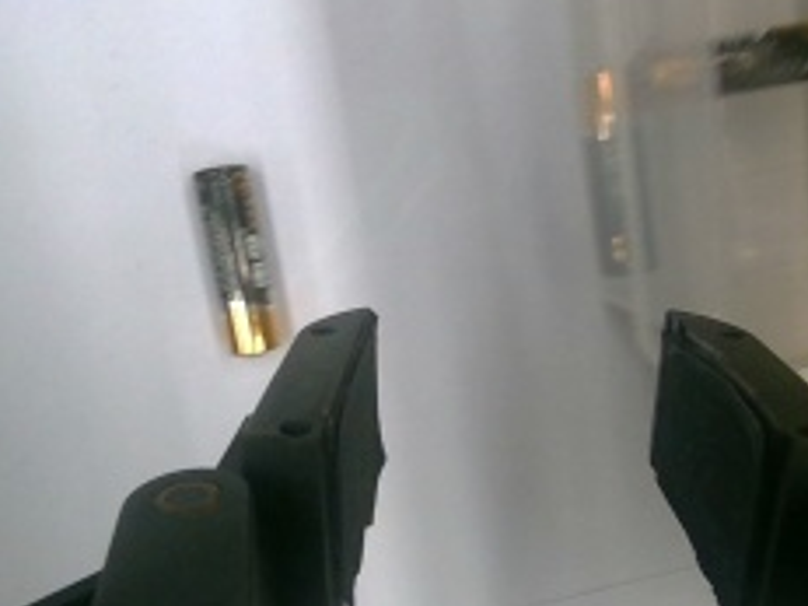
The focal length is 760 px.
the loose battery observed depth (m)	0.196
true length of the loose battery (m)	0.049
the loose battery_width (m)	0.014
